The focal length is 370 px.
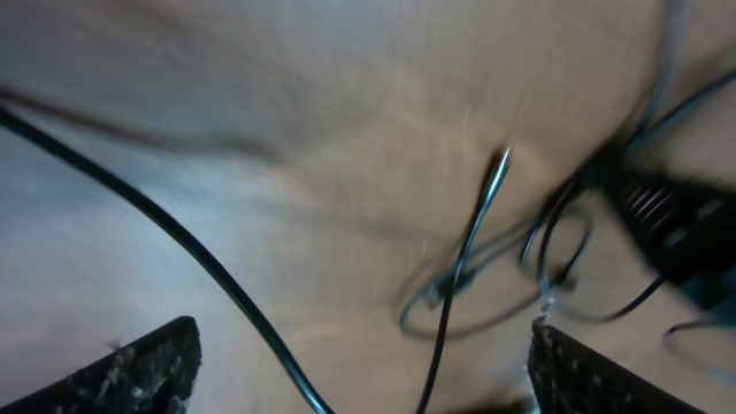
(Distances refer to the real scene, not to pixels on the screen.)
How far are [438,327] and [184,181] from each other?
0.250 meters

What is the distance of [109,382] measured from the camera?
0.208 feet

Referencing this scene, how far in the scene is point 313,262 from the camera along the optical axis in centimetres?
20.8

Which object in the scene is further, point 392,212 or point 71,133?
point 392,212

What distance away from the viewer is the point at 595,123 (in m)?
0.224

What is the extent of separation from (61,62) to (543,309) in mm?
425

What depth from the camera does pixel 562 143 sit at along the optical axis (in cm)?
22.5

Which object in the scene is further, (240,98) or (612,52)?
(612,52)

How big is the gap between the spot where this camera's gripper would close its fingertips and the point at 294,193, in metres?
0.093

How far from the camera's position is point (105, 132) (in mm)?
125

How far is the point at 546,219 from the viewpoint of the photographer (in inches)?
10.87

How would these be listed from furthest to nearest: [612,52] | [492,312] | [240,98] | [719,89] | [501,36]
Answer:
[492,312]
[719,89]
[612,52]
[501,36]
[240,98]

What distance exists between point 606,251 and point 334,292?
0.282 metres

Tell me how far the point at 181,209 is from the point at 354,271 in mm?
108

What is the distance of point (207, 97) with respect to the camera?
130 millimetres

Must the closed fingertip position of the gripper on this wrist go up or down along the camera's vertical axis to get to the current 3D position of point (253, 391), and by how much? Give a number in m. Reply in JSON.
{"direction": "down", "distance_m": 0.102}

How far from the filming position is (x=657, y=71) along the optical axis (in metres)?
0.215

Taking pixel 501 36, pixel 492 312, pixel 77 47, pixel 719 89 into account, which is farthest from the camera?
pixel 492 312

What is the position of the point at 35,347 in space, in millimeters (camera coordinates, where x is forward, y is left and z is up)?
(172, 155, -65)

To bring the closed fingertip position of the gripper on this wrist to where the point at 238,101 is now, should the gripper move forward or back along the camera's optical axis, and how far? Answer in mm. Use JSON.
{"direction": "forward", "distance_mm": 40}

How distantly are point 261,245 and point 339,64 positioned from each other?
9.5cm

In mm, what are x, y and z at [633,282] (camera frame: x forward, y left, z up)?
(455, -324, -91)

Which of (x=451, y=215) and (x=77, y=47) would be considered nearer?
(x=77, y=47)

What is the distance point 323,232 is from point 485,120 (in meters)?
0.101

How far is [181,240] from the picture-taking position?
165 millimetres

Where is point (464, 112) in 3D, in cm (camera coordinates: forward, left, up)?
(17.9, -4.6, 4.6)

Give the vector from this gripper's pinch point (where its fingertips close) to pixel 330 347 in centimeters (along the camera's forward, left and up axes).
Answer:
(18.1, 2.8, -7.0)
